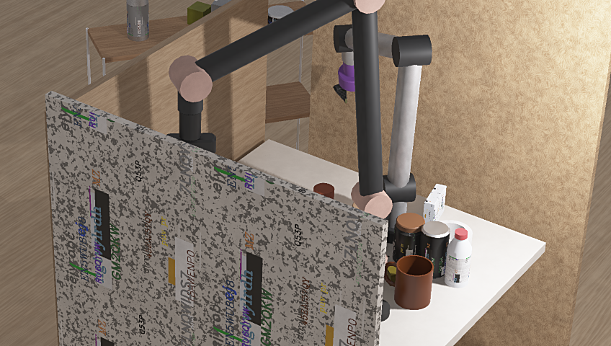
**Question:** How far does the camera sit from the jar @ (407, 235)? Use a full sentence.
**Answer:** Measured from the camera, the jar @ (407, 235) is 371 cm away.

**Question:** Please report the distance between the lens and the box @ (434, 203). Use a full sentence.
**Answer:** The distance from the camera to the box @ (434, 203) is 386 cm.

**Question:** What is the true 3D distance from the box @ (434, 203) to point (459, 205)? Use a full sentence.
**Answer:** The box @ (434, 203) and point (459, 205) sit about 40 cm from each other.

**Question:** what is distance between the mug @ (411, 282) and the can @ (435, 245)
Use a full sentence.
**Answer:** The Euclidean distance from the mug @ (411, 282) to the can @ (435, 245) measures 13 cm.

**Question:** i need the depth for the can @ (435, 245)
Use a full sentence.
**Answer:** Looking through the camera, the can @ (435, 245) is about 367 cm away.

